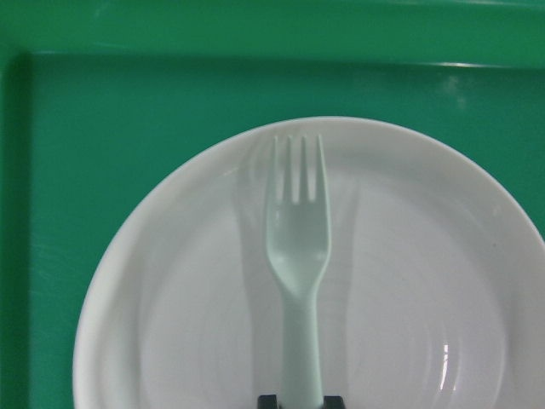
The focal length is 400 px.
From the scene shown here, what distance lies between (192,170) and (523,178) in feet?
0.466

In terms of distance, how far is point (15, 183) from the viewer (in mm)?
160

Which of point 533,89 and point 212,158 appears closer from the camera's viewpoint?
point 212,158

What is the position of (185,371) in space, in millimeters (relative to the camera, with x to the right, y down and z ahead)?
(-35, 66, 156)

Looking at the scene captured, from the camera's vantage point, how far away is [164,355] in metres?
0.156

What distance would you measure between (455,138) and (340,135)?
57mm

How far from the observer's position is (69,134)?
16.2 centimetres

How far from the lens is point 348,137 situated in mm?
150

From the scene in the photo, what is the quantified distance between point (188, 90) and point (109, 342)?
0.340 feet

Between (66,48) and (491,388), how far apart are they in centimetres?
22.3

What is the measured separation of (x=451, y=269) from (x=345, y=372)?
6.1 centimetres

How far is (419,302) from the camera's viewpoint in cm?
16.3

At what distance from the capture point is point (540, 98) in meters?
0.173

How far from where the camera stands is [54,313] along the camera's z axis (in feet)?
0.528

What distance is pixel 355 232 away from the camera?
162 millimetres

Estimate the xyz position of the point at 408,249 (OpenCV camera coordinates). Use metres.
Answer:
(0.056, 0.018, 0.163)

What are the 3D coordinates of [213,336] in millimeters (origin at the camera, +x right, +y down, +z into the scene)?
(-24, 52, 157)

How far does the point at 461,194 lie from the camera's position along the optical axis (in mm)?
158

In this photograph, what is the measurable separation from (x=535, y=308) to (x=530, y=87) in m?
0.095
